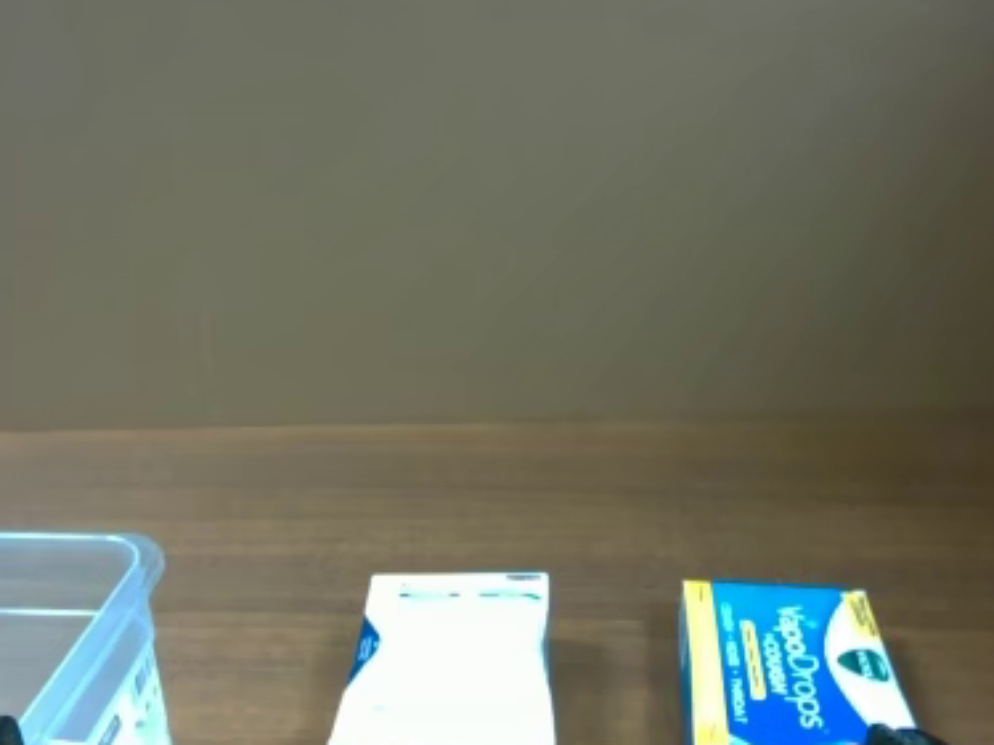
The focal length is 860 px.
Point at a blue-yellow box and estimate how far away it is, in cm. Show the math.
Pixel: (788, 680)
Edges: (685, 702), (905, 702)
Size in pixels = 905 - 685 = 220 px
True size ~ 8.1 cm
Depth = focal length * true size / size in pixels = 860 * 8.1 / 220 = 31.7 cm
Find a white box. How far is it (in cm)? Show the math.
Pixel: (441, 743)
Edges: (343, 695), (550, 695)
Size in pixels = 550 - 343 = 207 px
True size ~ 7.7 cm
Depth = focal length * true size / size in pixels = 860 * 7.7 / 207 = 32.0 cm
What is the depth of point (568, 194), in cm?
56.2
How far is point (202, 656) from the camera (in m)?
0.405
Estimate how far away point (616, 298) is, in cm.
59.3
